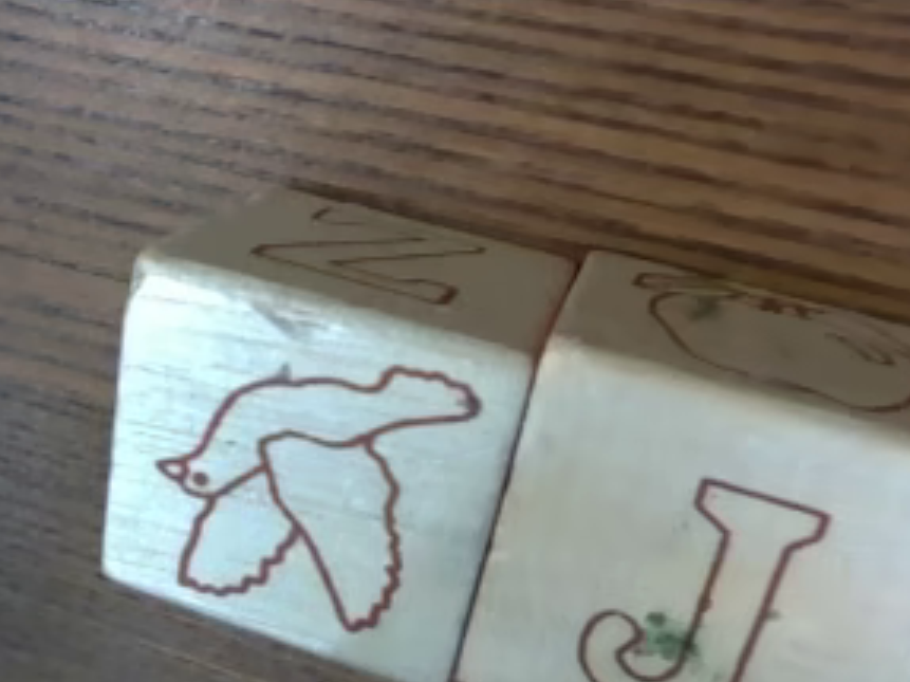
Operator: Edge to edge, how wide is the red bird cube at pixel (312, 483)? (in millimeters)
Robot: 29 mm
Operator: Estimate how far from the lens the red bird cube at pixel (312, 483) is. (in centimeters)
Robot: 7.6 cm
